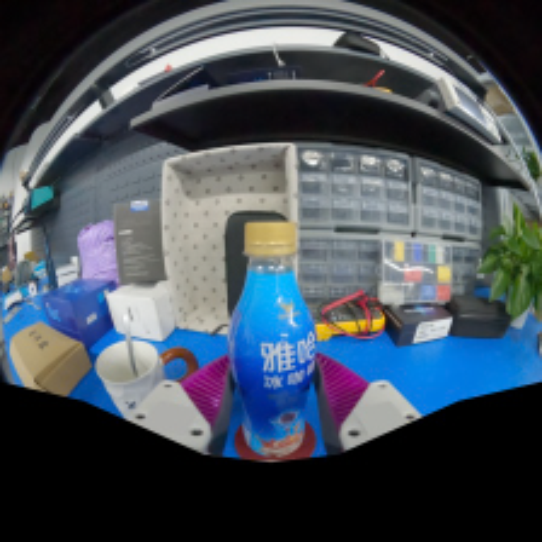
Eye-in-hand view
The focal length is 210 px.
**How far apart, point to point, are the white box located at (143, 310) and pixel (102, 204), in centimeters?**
Approx. 68.3 cm

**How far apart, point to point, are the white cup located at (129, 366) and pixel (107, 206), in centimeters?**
Approx. 79.4 cm

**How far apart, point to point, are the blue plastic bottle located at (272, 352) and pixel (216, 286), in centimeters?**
Approx. 38.6 cm

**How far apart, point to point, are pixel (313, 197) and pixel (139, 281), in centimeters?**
Approx. 43.6 cm

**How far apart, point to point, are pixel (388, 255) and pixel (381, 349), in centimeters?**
Approx. 18.6 cm

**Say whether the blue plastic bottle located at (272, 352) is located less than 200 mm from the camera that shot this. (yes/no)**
Yes

